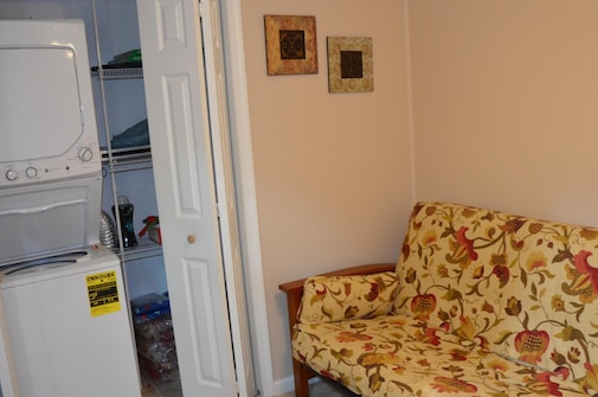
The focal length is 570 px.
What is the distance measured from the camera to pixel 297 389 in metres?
2.85

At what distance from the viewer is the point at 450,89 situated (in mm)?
2932

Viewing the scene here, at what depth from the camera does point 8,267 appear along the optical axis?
266 centimetres

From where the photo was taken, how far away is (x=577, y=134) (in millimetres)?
2326

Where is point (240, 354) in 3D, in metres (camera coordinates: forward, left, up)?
(2.63, 0.26, -0.72)

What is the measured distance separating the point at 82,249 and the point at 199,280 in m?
0.70

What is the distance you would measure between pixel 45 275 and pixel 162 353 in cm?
97

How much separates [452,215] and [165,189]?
1.36 m

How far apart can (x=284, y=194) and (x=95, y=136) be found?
36.9 inches

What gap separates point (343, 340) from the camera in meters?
2.47

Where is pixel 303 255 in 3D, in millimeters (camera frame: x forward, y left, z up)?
(2983, -25, -296)

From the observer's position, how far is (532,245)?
229cm

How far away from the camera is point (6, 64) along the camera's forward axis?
8.06 feet

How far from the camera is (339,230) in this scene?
3.07 meters

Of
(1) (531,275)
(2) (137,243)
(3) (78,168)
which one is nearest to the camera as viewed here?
(1) (531,275)

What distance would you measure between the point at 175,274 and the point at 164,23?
3.67 feet

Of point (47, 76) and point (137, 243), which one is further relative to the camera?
point (137, 243)

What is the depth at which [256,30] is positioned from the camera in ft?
8.92

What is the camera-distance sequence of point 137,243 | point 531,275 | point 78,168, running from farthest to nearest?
1. point 137,243
2. point 78,168
3. point 531,275

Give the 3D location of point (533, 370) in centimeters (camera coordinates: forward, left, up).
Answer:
(217, -90, -66)

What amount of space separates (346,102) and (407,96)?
412 millimetres

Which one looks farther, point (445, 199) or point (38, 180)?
point (445, 199)

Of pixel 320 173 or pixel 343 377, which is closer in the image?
pixel 343 377
